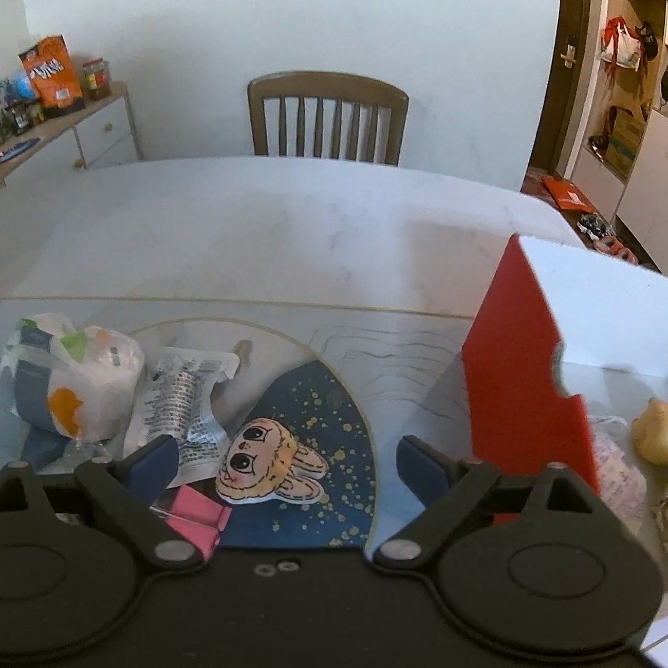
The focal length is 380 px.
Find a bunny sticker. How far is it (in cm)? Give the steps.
Pixel: (264, 465)
Edge pixels: (221, 460), (328, 464)
Apparent span = sqrt((328 - 221)^2 + (464 - 460)^2) = 107 px
Physical span ≈ 5.9 cm
Depth = focal length * physical span / apparent span = 380 * 5.9 / 107 = 21.0 cm
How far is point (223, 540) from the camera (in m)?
0.195
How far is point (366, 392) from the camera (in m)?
0.257
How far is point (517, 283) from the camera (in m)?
0.187
